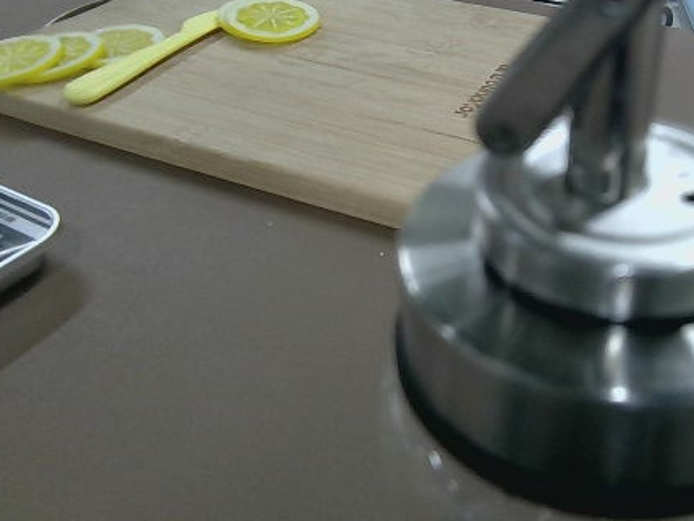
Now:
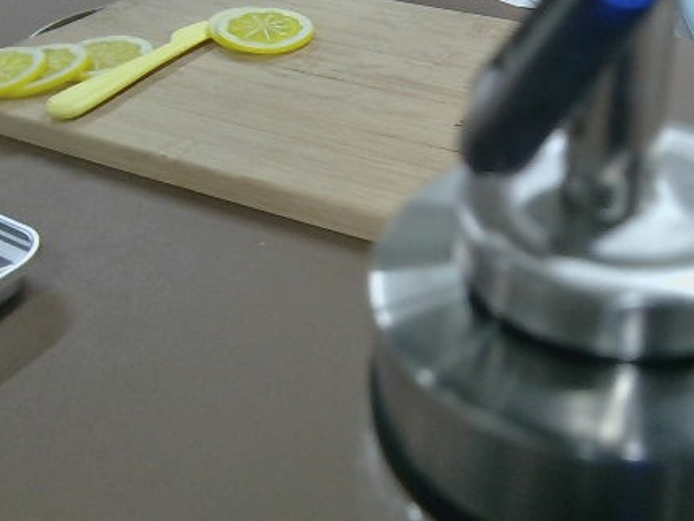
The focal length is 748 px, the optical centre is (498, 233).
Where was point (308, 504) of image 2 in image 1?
[312, 462]
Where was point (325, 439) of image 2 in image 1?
[329, 404]
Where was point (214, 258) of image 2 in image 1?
[224, 237]
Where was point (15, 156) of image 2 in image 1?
[33, 140]
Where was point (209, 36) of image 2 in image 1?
[219, 25]
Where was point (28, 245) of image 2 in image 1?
[48, 223]
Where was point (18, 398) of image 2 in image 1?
[41, 365]
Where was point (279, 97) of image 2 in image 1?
[286, 85]
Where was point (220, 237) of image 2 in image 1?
[230, 217]
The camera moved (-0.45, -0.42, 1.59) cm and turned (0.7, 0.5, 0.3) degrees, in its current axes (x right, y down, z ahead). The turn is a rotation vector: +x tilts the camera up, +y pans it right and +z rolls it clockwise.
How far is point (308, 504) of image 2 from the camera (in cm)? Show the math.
Same point in image 1: (312, 462)
Lens distortion: small
With the camera's turn undone = (312, 462) rotated by (-0.7, -0.5, -0.3) degrees = (306, 474)
Disparity in y = 474 - 504 = -30 px
Pixels from centre = 474 - 233 = 241 px
Depth = (focal length * move down - pixels from centre * move ahead) / disparity = (748 * (-0.42) - 241 * 1.59) / (-30) = (-314.16 - 383.19) / (-30) = -697.35 / (-30) = 23.2 cm
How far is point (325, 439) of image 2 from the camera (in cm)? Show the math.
Same point in image 1: (329, 404)
Lens distortion: small
With the camera's turn undone = (329, 404) rotated by (-0.7, -0.5, -0.3) degrees = (323, 415)
Disparity in y = 415 - 439 = -24 px
Pixels from centre = 415 - 233 = 182 px
Depth = (focal length * move down - pixels from centre * move ahead) / disparity = (748 * (-0.42) - 182 * 1.59) / (-24) = (-314.16 - 289.38) / (-24) = -603.54 / (-24) = 25.1 cm
